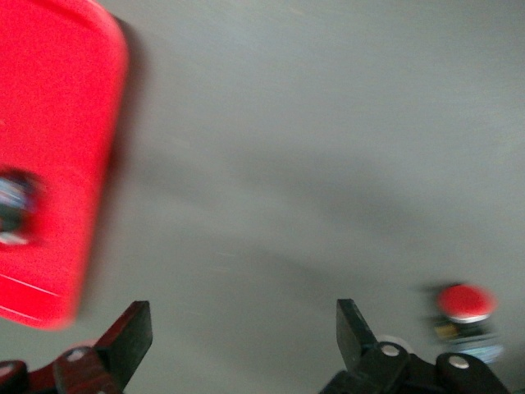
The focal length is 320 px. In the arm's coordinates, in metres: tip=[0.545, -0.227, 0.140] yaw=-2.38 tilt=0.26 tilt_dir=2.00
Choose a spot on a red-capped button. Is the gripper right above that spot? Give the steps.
Red-capped button: at (465, 303)
Going straight down, the gripper lands at: (267, 214)
Gap right in the picture ≈ 0.184 m
Gap up in the picture ≈ -0.076 m
Picture right, in the arm's axes = (cos(yaw), sin(yaw)) = (cos(-2.38), sin(-2.38)) = (-0.724, -0.690)
Picture up, in the arm's axes = (-sin(yaw), cos(yaw)) = (0.690, -0.724)
Move = gap right * picture right + gap up * picture up = 0.184 * (-0.724, -0.690) + (-0.076) * (0.690, -0.724) = (-0.186, -0.072) m
Target = tip + move = (0.545, -0.227) + (-0.186, -0.072) = (0.359, -0.299) m
Length of the move = sqrt((-0.186)^2 + (-0.072)^2) = 0.199 m
Lined up (within 0.02 m)? 0.199 >= 0.02, so no
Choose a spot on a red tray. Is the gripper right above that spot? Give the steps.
Red tray: at (64, 53)
Going straight down, the gripper lands at: (267, 214)
Gap right in the picture ≈ -0.169 m
Gap up in the picture ≈ 0.143 m
Picture right, in the arm's axes = (cos(yaw), sin(yaw)) = (cos(-2.38), sin(-2.38)) = (-0.724, -0.690)
Picture up, in the arm's axes = (-sin(yaw), cos(yaw)) = (0.690, -0.724)
Move = gap right * picture right + gap up * picture up = -0.169 * (-0.724, -0.690) + 0.143 * (0.690, -0.724) = (0.221, 0.013) m
Target = tip + move = (0.545, -0.227) + (0.221, 0.013) = (0.766, -0.214) m
Length of the move = sqrt(0.221^2 + 0.013^2) = 0.221 m
Lined up (within 0.02 m)? 0.221 >= 0.02, so no
